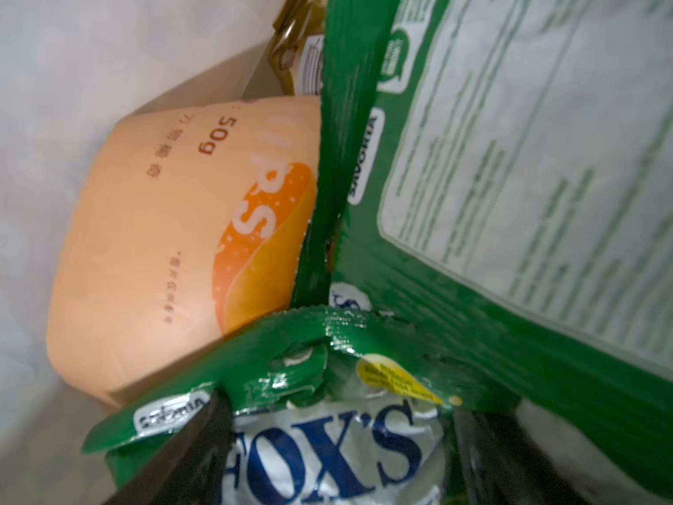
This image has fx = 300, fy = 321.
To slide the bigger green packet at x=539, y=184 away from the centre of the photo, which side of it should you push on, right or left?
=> left
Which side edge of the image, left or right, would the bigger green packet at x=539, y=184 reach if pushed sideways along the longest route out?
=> left
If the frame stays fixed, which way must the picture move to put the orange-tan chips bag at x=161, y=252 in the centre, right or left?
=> right
